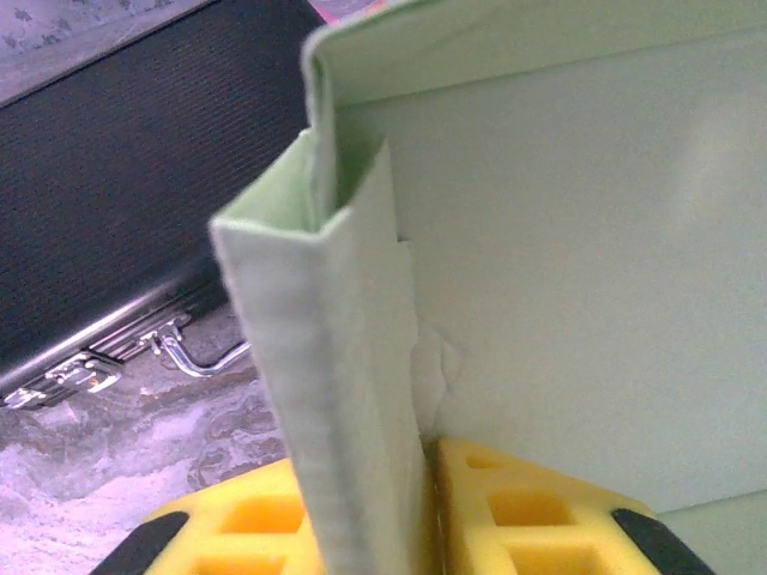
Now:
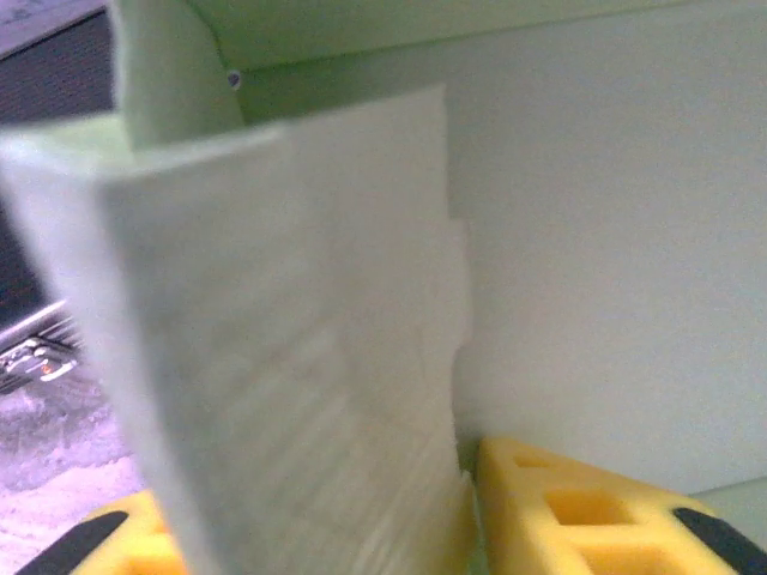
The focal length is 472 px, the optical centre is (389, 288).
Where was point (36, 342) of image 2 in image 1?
[86, 355]
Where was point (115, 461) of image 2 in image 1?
[160, 470]
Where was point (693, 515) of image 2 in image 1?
on the gripper
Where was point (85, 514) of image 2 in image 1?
[137, 519]
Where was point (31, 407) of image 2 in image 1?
[75, 419]
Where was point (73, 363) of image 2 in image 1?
[118, 375]
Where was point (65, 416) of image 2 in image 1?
[109, 427]
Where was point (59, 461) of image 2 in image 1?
[104, 471]
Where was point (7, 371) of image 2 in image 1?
[59, 384]
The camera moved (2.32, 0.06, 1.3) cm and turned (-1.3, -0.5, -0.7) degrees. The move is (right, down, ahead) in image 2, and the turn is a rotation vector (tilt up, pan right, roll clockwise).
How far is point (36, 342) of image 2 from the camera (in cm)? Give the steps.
Match in image 1: (86, 355)
Lens distortion: small
With the camera's turn undone = (86, 355) rotated by (1.3, 0.5, 0.7) degrees = (92, 340)
Shift in x = 92 − 36 = 56 px
Pixels from centre = 92 − 389 = -297 px
Depth = (focal length × move right − pixels from centre × move ahead) / shift = (472 × 2.32 − (-297) × 1.3) / 56 = (1095.04 − (-386.1)) / 56 = 1481.14 / 56 = 26.4 cm
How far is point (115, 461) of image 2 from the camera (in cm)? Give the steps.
Match in image 1: (160, 470)
Lens distortion: small
With the camera's turn undone = (160, 470) rotated by (1.3, 0.5, 0.7) degrees = (165, 454)
Shift in x = 165 − 115 = 50 px
Pixels from centre = 165 − 389 = -224 px
Depth = (focal length × move right − pixels from centre × move ahead) / shift = (472 × 2.32 − (-224) × 1.3) / 50 = (1095.04 − (-291.2)) / 50 = 1386.24 / 50 = 27.7 cm
